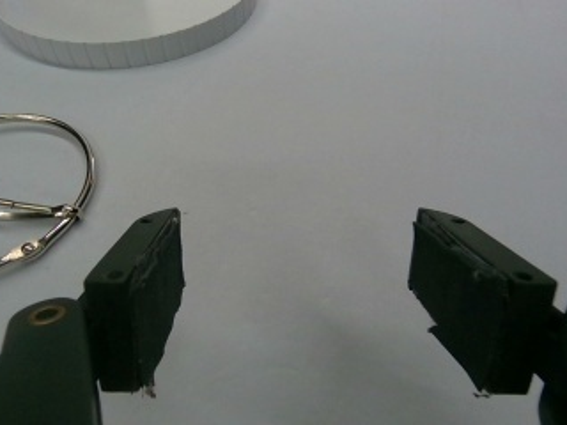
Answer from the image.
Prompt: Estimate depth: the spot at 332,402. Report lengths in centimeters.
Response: Approx. 12 centimeters.

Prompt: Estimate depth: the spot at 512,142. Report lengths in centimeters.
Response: Approx. 19 centimeters.

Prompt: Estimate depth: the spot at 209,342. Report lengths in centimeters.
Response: Approx. 13 centimeters.

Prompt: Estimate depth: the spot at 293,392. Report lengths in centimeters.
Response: Approx. 12 centimeters.

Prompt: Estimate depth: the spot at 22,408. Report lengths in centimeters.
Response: Approx. 5 centimeters.

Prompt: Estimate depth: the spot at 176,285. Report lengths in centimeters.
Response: Approx. 9 centimeters.

